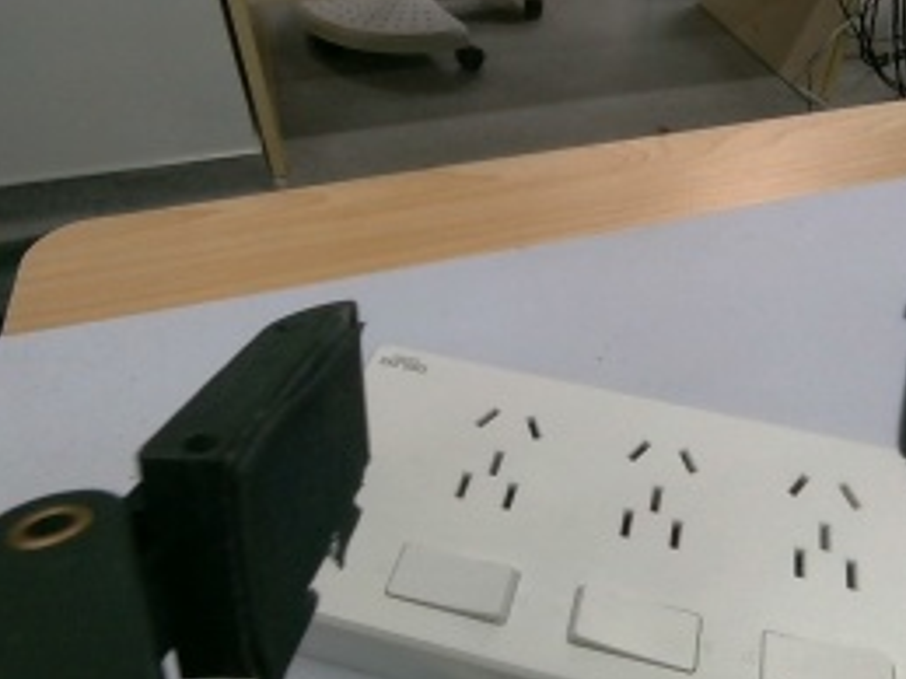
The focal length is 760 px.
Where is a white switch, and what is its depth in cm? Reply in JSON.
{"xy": [453, 582], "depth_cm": 18.0}
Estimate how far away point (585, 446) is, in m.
0.212
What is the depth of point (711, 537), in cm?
19.3
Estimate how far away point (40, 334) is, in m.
0.265
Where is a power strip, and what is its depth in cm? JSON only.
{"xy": [631, 558], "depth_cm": 18.8}
